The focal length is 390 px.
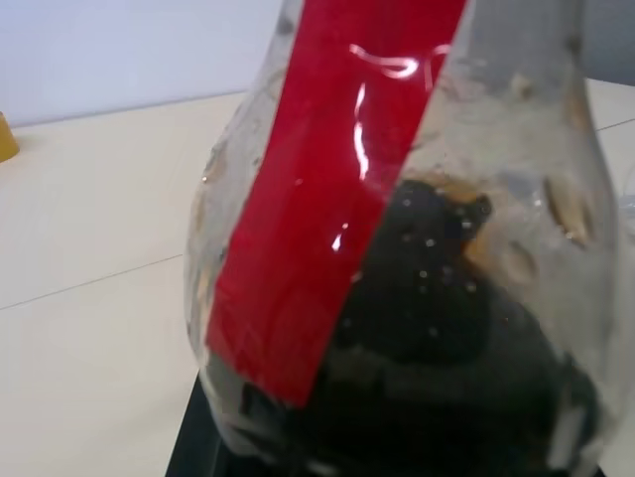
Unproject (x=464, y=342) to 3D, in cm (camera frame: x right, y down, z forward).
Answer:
(3.5, 2.5, 9.3)

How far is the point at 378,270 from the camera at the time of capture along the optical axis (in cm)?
11.3

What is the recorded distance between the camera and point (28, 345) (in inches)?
7.93

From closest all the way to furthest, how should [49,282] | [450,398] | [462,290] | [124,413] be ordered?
[450,398]
[462,290]
[124,413]
[49,282]

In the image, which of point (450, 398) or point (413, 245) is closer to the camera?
point (450, 398)

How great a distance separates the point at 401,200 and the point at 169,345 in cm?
13.6

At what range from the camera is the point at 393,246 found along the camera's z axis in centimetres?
12.4

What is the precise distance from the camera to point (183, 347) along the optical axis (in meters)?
0.196

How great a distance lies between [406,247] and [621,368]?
6.6 centimetres

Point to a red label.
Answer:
(327, 199)

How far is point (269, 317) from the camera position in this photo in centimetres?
9.7

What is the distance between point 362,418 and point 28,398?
7.06 inches

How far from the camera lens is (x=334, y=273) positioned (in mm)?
109

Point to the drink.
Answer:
(437, 329)

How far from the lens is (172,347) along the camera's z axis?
196 millimetres

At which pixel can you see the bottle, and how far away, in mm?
[397, 249], 123 mm

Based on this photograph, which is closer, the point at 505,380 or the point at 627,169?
the point at 505,380

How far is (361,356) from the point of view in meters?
0.083

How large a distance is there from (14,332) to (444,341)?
227mm

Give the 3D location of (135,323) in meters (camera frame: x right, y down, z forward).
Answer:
(-0.098, 0.046, 0.211)
